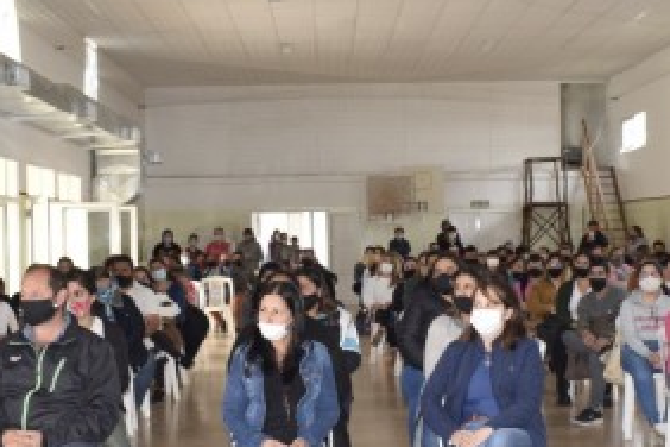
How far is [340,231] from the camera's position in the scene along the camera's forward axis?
2450 centimetres

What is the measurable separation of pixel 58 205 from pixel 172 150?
6878 millimetres

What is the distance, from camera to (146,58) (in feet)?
67.0

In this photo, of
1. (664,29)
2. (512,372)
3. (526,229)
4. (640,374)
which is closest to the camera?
(512,372)

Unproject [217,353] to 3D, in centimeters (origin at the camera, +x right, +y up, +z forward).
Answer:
(-149, -164, 1568)

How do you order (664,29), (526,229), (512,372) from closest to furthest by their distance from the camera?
1. (512,372)
2. (664,29)
3. (526,229)

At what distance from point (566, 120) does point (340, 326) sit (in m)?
19.4

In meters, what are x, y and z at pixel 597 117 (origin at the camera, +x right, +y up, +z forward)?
(5.21, 2.09, 24.83)

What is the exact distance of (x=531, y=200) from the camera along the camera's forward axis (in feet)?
79.3

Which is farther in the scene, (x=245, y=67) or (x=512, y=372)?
(x=245, y=67)

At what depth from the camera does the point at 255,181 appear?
79.4 ft

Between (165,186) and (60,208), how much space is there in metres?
6.53

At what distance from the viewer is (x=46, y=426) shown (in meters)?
4.85

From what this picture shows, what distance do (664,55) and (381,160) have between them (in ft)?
19.9

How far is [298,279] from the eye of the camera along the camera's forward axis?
257 inches

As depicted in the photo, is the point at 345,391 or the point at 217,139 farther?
the point at 217,139

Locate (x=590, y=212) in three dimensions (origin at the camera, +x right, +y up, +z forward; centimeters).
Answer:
(485, 20, 2367)

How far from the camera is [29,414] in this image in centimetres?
487

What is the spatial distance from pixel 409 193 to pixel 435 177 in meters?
0.60

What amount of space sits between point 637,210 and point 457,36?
18.9 ft

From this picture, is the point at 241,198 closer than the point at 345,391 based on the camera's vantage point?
No

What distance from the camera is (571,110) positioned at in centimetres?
2492

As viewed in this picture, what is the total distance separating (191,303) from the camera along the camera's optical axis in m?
11.8
